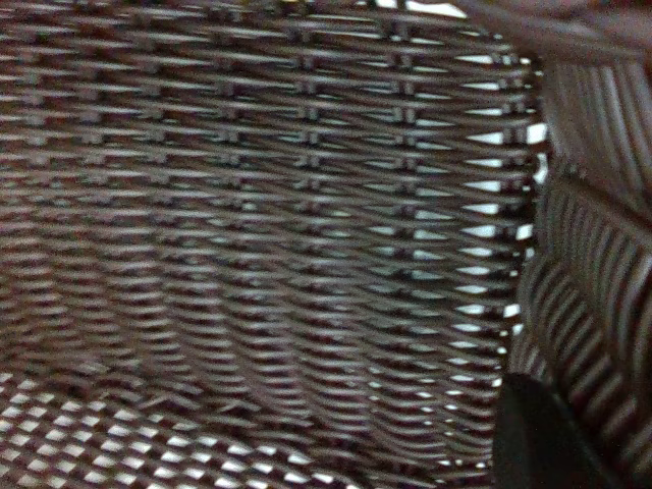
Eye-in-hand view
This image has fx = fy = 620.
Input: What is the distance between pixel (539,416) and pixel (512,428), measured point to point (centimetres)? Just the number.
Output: 0.5
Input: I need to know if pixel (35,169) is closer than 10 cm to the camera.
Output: No
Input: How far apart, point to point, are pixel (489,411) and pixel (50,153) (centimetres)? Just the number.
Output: 17.3
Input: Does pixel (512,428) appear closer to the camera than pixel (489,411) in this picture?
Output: Yes
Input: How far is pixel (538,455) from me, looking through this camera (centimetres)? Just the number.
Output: 9.4
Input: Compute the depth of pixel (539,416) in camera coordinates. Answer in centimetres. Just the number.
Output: 10.5
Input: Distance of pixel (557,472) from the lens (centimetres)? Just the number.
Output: 9.0
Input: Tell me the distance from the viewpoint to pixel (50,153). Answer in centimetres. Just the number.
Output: 22.0
